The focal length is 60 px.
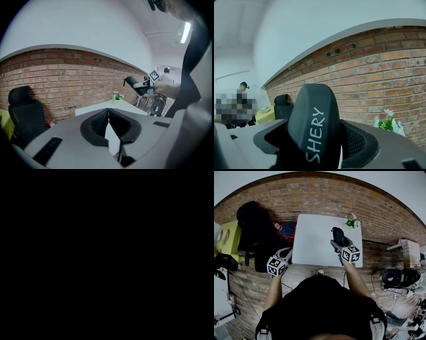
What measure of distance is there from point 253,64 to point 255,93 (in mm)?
1031

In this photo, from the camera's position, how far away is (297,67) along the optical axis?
27.52 inches

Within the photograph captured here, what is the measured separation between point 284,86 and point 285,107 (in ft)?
1.110

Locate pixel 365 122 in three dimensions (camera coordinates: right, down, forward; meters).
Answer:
(0.386, 0.304, 0.440)

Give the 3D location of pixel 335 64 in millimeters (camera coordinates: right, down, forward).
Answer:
(117, -154, 488)

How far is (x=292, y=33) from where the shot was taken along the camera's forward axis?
0.440 m

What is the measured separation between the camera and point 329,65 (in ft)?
1.685

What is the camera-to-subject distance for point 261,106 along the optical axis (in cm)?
159.4

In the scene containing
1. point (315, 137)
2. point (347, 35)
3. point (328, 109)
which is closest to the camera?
point (315, 137)

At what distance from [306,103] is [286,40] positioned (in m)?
0.669

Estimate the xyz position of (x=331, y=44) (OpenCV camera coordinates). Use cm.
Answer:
(9.2, -30.9, 46.1)

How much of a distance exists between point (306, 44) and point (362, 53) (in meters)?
0.371

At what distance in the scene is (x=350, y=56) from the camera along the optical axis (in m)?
0.421

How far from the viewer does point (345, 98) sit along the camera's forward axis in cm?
50.3

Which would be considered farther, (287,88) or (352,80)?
(287,88)

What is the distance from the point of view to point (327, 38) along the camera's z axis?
337 millimetres

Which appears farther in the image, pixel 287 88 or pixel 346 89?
pixel 287 88

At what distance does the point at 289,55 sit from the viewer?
0.516 m

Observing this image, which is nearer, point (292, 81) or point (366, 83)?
point (366, 83)

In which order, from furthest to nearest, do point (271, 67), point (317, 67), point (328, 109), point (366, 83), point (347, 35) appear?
point (271, 67) > point (317, 67) > point (366, 83) > point (347, 35) > point (328, 109)

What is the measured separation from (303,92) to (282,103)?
95.7 cm

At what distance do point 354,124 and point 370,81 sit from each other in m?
0.427

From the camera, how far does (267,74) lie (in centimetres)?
92.9
